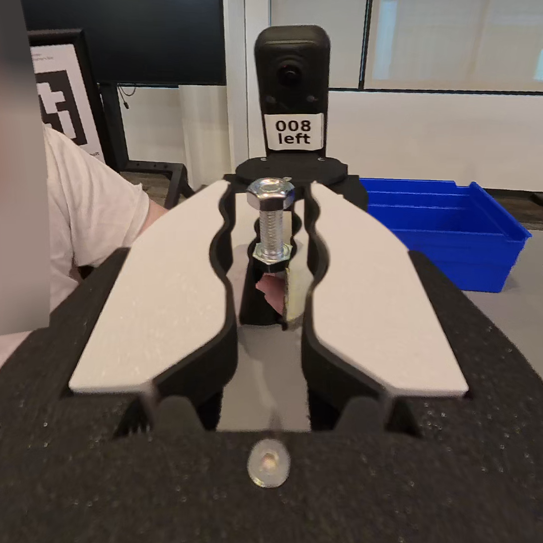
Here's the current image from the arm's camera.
Is the bolt seen at (x=269, y=221) more distant from the camera than 20 cm? no
Which is closest to the camera between the nut seen at (x=271, y=254) and the spot at pixel (x=118, y=253)? The spot at pixel (x=118, y=253) is in front.
Okay, how far behind the spot at pixel (x=256, y=379) does the spot at pixel (x=496, y=191) sit? About 237.2 cm further away.
What's the spatial distance between the bolt seen at (x=269, y=221) and the nut seen at (x=271, y=254)? It comes to 1.6 cm.
